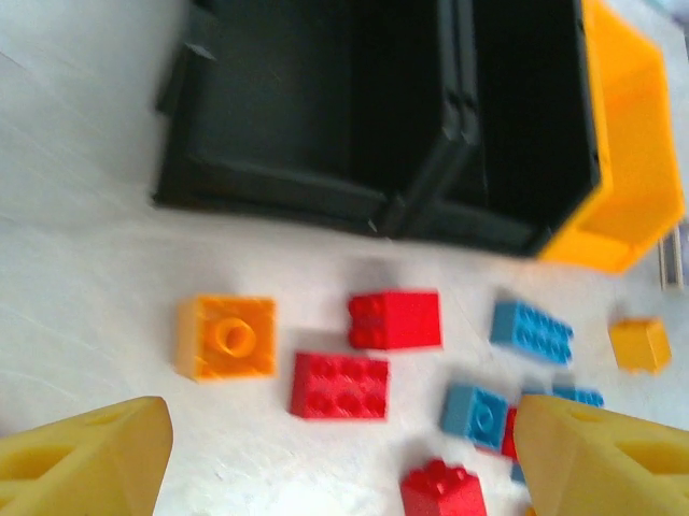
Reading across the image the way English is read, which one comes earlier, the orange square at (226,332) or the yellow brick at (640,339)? the orange square
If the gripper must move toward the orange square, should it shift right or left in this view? left
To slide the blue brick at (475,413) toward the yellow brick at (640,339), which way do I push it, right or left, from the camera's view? right
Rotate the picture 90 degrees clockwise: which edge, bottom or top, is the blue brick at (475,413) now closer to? bottom
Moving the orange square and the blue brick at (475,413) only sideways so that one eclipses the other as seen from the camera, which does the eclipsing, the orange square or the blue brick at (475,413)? the orange square
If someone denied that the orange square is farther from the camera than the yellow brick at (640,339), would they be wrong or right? right
